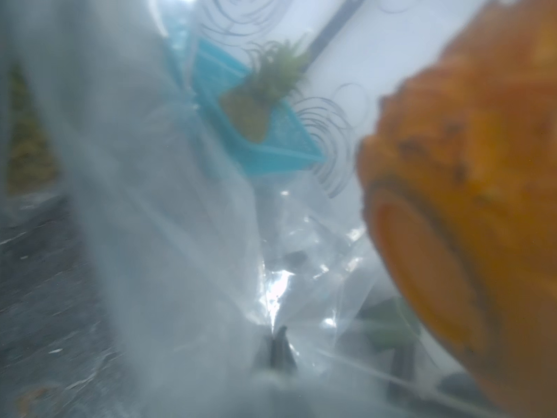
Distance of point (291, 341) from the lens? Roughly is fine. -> About 32 cm.
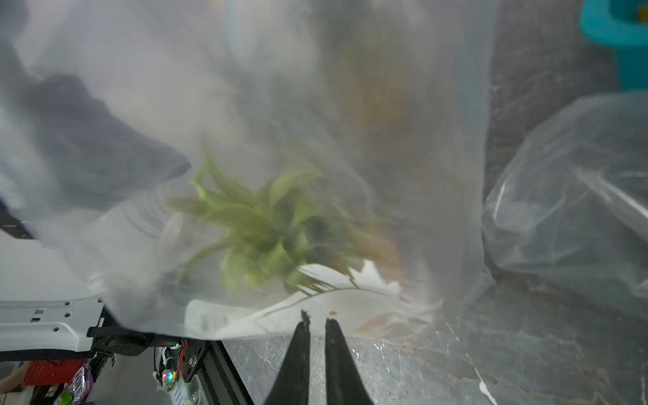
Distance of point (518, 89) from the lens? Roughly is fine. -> About 26 cm.
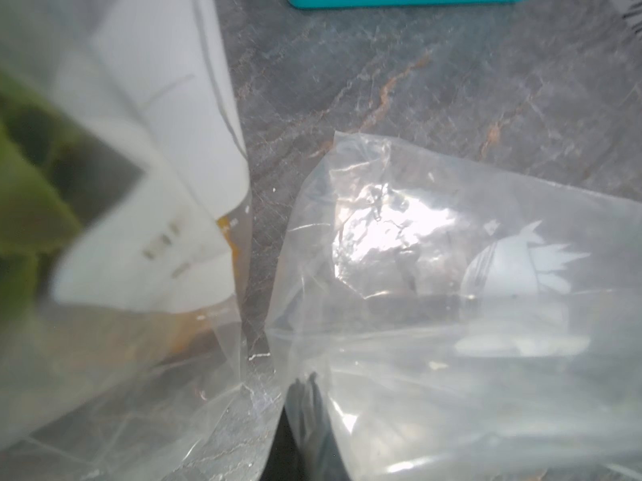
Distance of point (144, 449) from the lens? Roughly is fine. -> About 16 cm.
